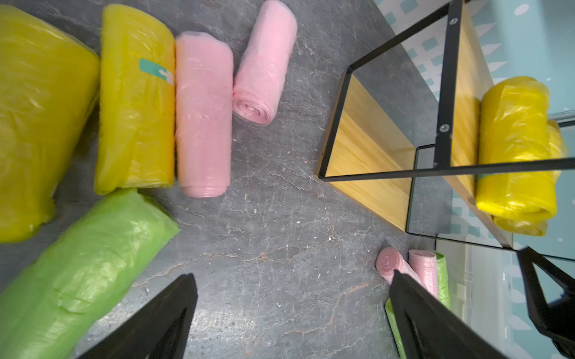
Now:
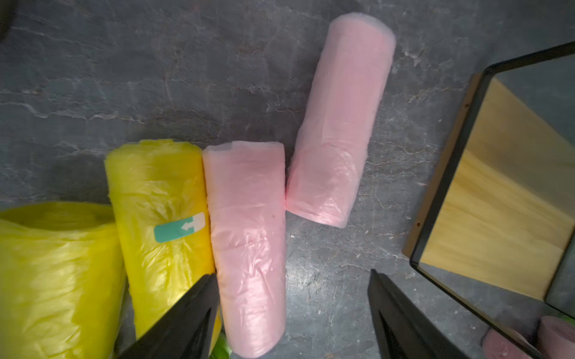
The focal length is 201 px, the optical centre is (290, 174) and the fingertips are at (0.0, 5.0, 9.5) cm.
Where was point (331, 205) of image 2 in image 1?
[264, 93]
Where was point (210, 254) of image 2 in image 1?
[174, 107]
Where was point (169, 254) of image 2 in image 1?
[146, 84]
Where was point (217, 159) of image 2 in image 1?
[188, 39]
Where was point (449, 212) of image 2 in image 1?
[339, 148]
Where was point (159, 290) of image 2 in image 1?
[132, 108]
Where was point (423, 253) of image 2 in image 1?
[326, 171]
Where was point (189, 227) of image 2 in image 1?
[164, 74]
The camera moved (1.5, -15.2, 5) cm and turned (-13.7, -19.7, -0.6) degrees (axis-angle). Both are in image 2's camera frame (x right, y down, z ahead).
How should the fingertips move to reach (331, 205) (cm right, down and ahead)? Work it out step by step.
In image 1: (264, 93)
Lens distortion: small
Corrected for the turn = (264, 93) rotated by (13.7, 19.7, 0.6) degrees = (337, 27)
Parallax in y = 27 - 205 = -178 px
Pixels from centre = 27 - 174 = -147 px
Depth = (focal length × move down - pixels from centre × move ahead) / parallax = (201 × (-15.2) - (-147) × 5) / (-178) = (-3055.2 - (-735)) / (-178) = -2320.2 / (-178) = 13.0 cm
Right of the camera = (x - centre x) × depth / focal length = (331 - 290) × 13.0 / 201 = 2.7 cm
Down from the camera = (y - centre y) × depth / focal length = (205 - 174) × 13.0 / 201 = 2.0 cm
From the fingertips = (right, down, depth) - fingertips = (2.7, 2.0, 13.0) - (0.0, 5.0, 9.5) = (2.7, -3.0, 3.5) cm
Is that point where the fingertips would close? no
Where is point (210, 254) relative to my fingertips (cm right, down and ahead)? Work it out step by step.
In image 1: (174, 107)
Lens distortion: small
Corrected for the turn = (174, 107) rotated by (13.7, 19.7, 0.6) degrees = (247, 60)
Parallax in y = 60 - 254 = -194 px
Pixels from centre = 60 - 174 = -114 px
Depth = (focal length × move down - pixels from centre × move ahead) / parallax = (201 × (-15.2) - (-114) × 5) / (-194) = (-3055.2 - (-570)) / (-194) = -2485.2 / (-194) = 12.8 cm
Right of the camera ≈ -5.1 cm
Down from the camera ≈ 4.8 cm
From the fingertips = (right, down, depth) - fingertips = (-5.1, 4.8, 12.8) - (0.0, 5.0, 9.5) = (-5.1, -0.2, 3.3) cm
Is that point where the fingertips would close? no
